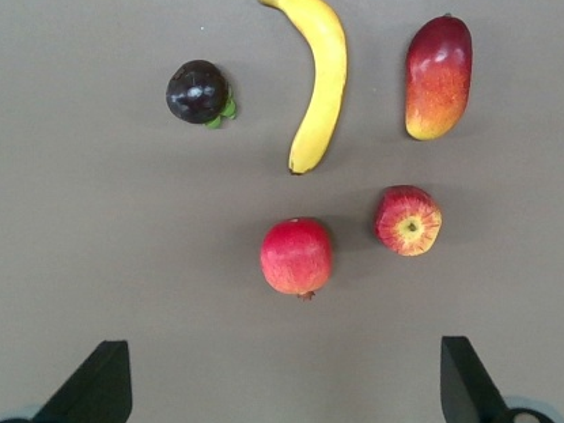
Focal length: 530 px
> Would you mind estimating how wide the red apple at pixel [407, 223] is? (Unit: centimetres)
6.2 centimeters
